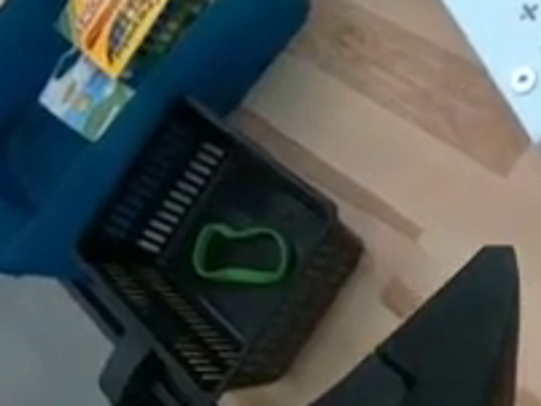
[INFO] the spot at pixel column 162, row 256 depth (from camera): 0.554 metres.
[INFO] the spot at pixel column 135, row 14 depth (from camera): 0.557 metres.
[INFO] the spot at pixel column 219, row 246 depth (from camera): 0.536 metres.
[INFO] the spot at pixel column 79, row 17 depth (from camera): 0.603 metres.
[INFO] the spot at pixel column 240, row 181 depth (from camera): 0.540 metres.
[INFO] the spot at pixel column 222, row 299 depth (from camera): 0.523 metres.
